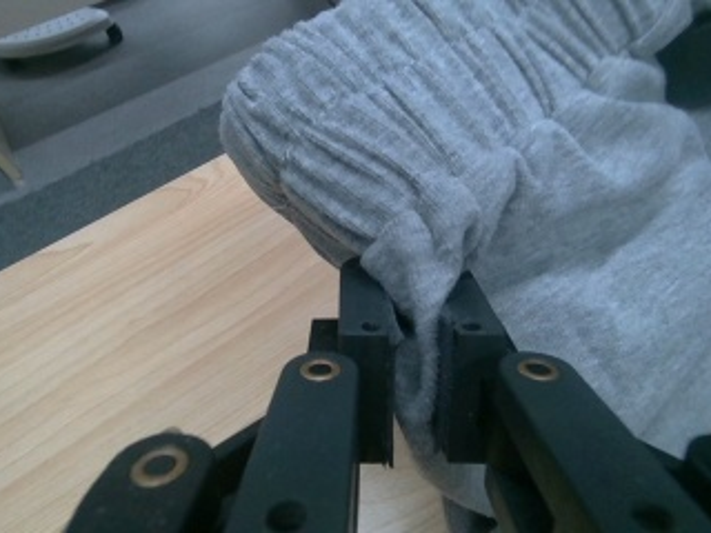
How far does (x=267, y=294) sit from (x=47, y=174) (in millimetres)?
1275

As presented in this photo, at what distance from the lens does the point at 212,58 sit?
1.514 m

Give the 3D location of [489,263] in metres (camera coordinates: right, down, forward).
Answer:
(0.028, -0.001, 0.099)

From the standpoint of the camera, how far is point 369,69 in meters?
0.097

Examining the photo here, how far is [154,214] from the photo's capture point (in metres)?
0.311

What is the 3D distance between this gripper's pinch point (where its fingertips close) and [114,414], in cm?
18.7

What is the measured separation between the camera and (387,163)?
0.091 metres

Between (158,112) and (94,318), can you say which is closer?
(94,318)

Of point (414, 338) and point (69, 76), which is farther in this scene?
point (69, 76)

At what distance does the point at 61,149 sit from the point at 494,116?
1.506 meters

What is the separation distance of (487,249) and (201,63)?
5.328 ft

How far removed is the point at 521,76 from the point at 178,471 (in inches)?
3.72

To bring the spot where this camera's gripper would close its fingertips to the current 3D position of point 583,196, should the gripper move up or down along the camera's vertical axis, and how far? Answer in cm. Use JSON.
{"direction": "up", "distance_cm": 2.1}

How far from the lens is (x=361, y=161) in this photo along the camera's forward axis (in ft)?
0.301

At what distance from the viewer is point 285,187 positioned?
99mm

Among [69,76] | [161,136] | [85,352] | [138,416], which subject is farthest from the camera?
[69,76]

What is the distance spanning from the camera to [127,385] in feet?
0.797

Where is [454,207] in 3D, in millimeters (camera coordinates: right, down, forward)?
(18, -11, 88)

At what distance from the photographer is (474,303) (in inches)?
3.36

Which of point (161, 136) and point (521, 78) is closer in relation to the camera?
point (521, 78)

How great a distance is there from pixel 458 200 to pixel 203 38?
5.760 ft

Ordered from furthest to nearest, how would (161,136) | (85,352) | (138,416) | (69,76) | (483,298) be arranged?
(69,76) > (161,136) > (85,352) > (138,416) > (483,298)

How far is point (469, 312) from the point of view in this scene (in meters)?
0.082

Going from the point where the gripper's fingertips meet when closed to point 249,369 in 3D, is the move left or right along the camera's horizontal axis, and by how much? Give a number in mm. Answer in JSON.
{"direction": "left", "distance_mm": 62}

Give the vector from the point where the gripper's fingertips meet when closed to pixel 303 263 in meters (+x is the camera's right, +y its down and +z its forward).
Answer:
(-0.039, -0.009, 0.165)

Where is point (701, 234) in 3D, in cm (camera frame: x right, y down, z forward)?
(7.7, -0.7, 10.8)

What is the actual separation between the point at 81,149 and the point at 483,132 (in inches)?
57.79
